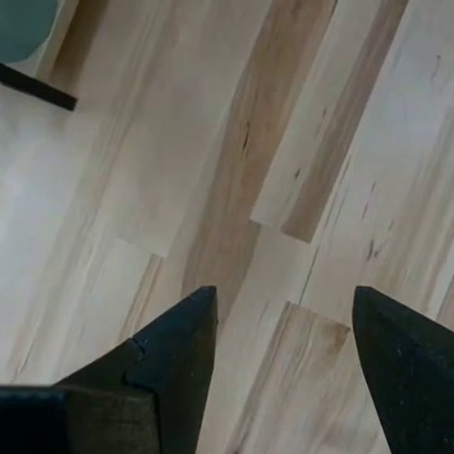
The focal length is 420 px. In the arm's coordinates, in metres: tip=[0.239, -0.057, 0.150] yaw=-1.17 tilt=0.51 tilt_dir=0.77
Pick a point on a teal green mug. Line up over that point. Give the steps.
Teal green mug: at (1, 27)
Where the gripper would land: (320, 292)
Error right in the picture ~ -0.176 m
Error up in the picture ~ 0.155 m
Picture right, in the arm's axes = (cos(yaw), sin(yaw)) = (cos(-1.17), sin(-1.17)) = (0.390, -0.921)
Picture up, in the arm's axes = (-sin(yaw), cos(yaw)) = (0.921, 0.390)
Move = error right * picture right + error up * picture up = -0.176 * (0.390, -0.921) + 0.155 * (0.921, 0.390) = (0.074, 0.223) m
Target = tip + move = (0.239, -0.057) + (0.074, 0.223) = (0.313, 0.166) m
Distance to move = sqrt(0.074**2 + 0.223**2) = 0.235 m
Lined up before moving (within 0.02 m)? 0.235 >= 0.02, so no
